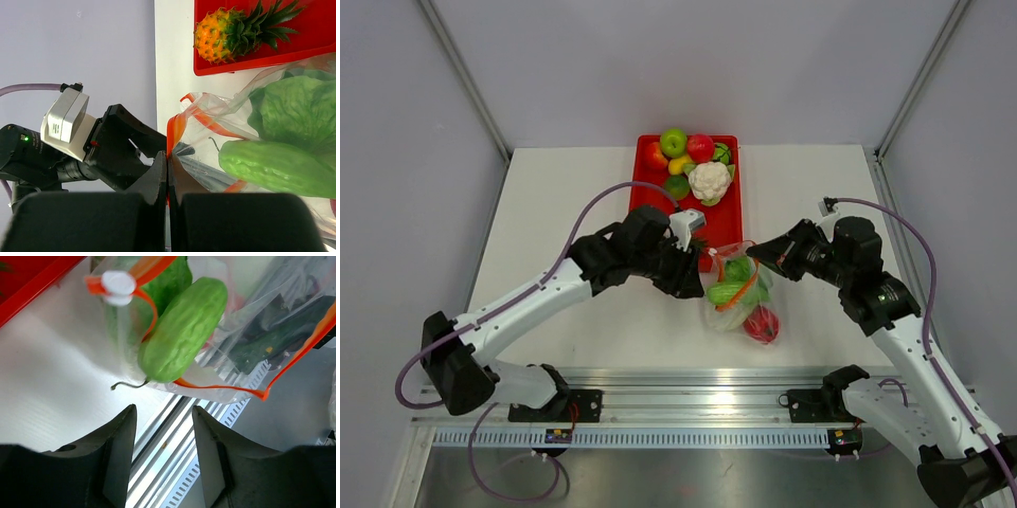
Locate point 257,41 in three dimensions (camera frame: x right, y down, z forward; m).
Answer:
(0.134, -0.132, 0.312)

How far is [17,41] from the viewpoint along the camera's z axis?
0.660 metres

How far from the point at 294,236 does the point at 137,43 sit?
89.7 centimetres

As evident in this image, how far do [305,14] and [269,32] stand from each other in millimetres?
54

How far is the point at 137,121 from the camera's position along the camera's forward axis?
27.0cm

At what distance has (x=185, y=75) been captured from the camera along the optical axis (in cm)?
63.9

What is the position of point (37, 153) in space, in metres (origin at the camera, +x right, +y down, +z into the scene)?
(-0.155, 0.029, 0.237)

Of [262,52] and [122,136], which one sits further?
[262,52]

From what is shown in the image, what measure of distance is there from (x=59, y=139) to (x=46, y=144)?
62mm

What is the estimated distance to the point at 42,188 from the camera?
0.260m

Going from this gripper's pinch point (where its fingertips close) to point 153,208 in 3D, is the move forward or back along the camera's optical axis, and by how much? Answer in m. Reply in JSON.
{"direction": "back", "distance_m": 0.106}

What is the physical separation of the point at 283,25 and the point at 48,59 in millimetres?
717

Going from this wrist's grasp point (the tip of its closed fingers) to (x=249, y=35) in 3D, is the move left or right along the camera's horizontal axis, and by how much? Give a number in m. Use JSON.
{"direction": "right", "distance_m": 0.128}

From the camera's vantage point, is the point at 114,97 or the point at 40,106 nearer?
the point at 40,106

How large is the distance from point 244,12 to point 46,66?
0.655 m

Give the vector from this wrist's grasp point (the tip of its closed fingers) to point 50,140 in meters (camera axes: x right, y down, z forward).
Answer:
(-0.115, -0.007, 0.051)

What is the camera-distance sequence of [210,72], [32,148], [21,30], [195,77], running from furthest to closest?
1. [21,30]
2. [195,77]
3. [210,72]
4. [32,148]

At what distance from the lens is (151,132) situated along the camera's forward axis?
274 millimetres

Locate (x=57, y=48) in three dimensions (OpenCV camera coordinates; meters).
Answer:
(-0.394, -0.280, 0.712)

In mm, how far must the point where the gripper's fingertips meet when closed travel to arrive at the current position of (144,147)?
140

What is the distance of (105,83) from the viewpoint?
79.9 cm

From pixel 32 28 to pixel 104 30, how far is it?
23.4 cm

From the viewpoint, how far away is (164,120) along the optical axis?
2.627 feet

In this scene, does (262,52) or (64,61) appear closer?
(262,52)

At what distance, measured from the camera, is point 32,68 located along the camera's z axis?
68.6 cm

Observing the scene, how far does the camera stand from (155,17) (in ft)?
2.663

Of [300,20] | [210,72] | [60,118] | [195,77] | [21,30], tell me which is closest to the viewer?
[60,118]
